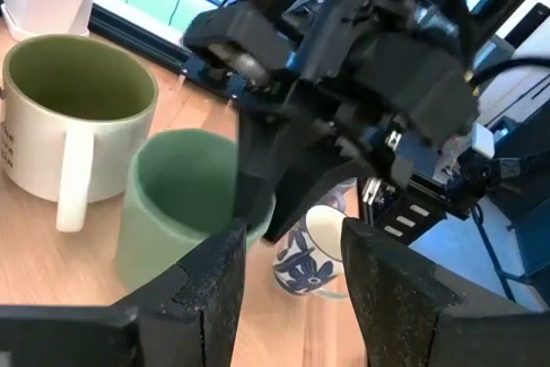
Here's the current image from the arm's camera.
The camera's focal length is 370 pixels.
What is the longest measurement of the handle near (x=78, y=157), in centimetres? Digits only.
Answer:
6.7
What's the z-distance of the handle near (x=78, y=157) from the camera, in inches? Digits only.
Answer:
8.5
